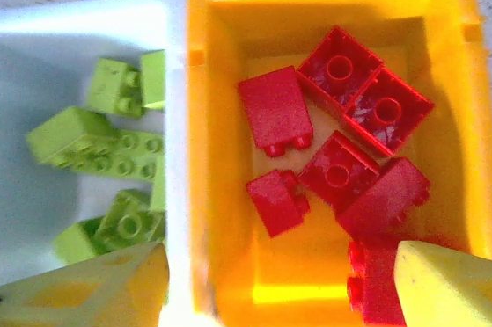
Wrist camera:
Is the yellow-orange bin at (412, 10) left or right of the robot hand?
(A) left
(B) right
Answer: (B) right
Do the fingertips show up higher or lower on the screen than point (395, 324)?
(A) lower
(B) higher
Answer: (B) higher
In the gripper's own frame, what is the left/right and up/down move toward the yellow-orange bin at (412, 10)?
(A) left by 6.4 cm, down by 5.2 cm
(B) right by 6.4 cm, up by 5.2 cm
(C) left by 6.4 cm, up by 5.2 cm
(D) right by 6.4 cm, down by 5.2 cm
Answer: (B) right by 6.4 cm, up by 5.2 cm
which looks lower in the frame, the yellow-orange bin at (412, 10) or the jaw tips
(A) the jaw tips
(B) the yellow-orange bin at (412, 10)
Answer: (A) the jaw tips
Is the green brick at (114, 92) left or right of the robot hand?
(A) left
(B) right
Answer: (A) left
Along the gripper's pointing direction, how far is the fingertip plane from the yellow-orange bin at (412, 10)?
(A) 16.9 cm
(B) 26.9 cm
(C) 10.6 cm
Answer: (C) 10.6 cm
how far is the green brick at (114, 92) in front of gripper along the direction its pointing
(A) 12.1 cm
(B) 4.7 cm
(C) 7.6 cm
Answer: (A) 12.1 cm
